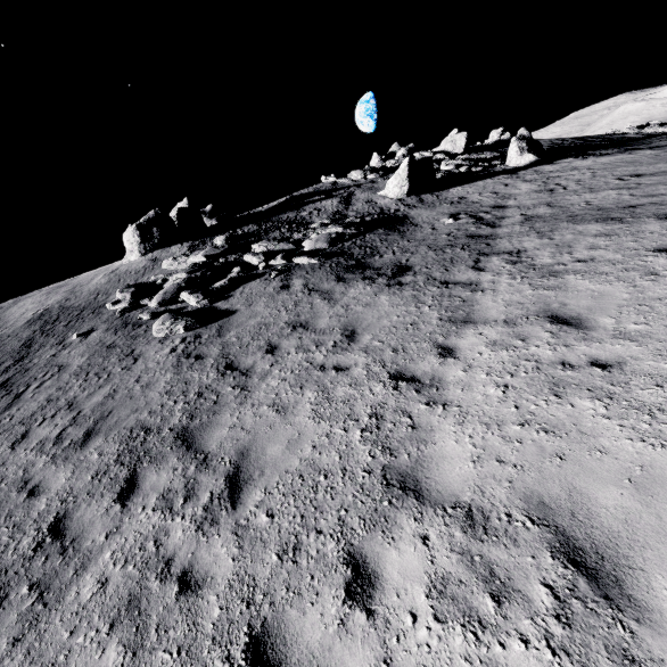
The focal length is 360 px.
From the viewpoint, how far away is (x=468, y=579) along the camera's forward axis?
3218 millimetres

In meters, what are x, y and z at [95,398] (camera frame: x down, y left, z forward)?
(1.58, 5.77, 8.61)

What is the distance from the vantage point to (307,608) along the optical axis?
11.4 feet

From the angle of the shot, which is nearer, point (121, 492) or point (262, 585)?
point (262, 585)

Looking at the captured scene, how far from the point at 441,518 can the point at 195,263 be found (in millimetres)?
15583

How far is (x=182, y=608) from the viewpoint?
3.81 m

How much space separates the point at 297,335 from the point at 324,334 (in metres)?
0.78

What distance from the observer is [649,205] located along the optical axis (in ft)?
32.8

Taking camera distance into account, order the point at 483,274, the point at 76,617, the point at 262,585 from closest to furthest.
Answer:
the point at 262,585 → the point at 76,617 → the point at 483,274

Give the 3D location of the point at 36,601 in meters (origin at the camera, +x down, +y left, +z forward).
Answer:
(3.31, 3.67, 4.38)

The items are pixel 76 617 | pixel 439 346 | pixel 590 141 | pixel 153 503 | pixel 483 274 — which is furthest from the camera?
pixel 590 141

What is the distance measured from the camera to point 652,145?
21.1m

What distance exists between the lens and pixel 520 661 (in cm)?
263

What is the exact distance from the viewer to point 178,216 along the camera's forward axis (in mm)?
22647

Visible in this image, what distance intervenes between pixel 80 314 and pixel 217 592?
14548 mm

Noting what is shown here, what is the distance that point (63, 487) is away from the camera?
6.10 metres

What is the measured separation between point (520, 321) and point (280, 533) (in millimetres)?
5327

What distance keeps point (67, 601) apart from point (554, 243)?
1179cm

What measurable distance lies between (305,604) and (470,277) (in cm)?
813

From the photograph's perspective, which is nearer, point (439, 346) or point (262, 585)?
point (262, 585)

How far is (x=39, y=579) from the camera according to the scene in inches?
183

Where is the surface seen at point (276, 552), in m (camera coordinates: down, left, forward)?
(2.46, 0.65, 4.07)

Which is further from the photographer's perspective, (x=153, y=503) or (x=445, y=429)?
(x=153, y=503)
